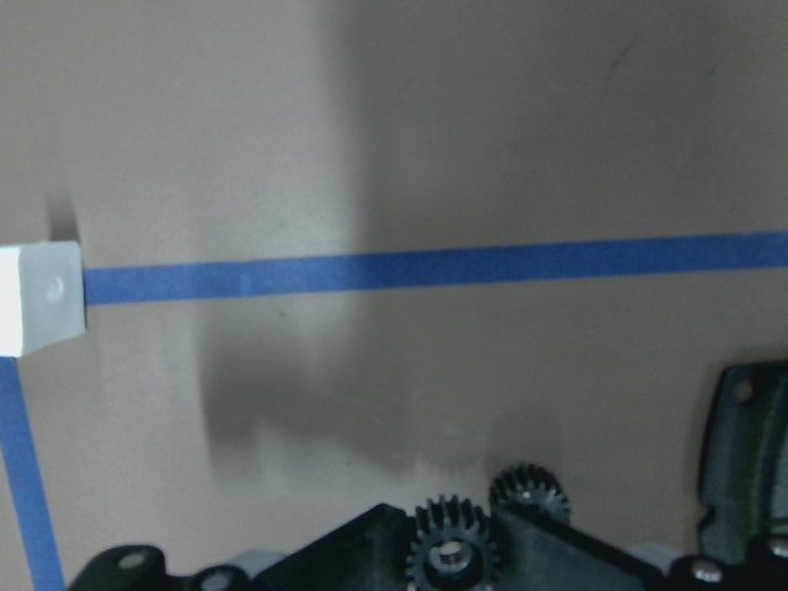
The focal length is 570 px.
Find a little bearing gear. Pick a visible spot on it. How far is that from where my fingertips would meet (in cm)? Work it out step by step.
Where the fingertips would meet: pixel (441, 502), depth ≈ 16.0 cm
Little bearing gear: pixel (452, 557), depth ≈ 13.7 cm
Ahead = object depth - fingertip depth = 13.7 - 16.0 = -2.3 cm
Right of the fingertips ≈ 0.1 cm
Down from the fingertips ≈ 0.5 cm
Straight-line distance = sqrt(ahead^2 + right^2 + down^2) = sqrt((-2.3)^2 + 0.1^2 + 0.5^2) = 2.4 cm
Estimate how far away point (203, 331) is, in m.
0.16
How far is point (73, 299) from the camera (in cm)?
15.1
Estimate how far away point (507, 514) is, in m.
0.14
